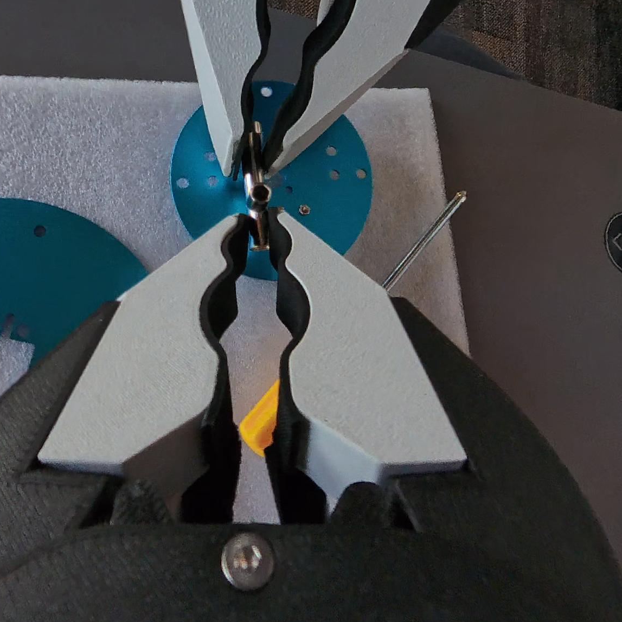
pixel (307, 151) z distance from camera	16.9 centimetres
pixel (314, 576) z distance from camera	5.4 centimetres
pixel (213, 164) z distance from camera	15.9 centimetres
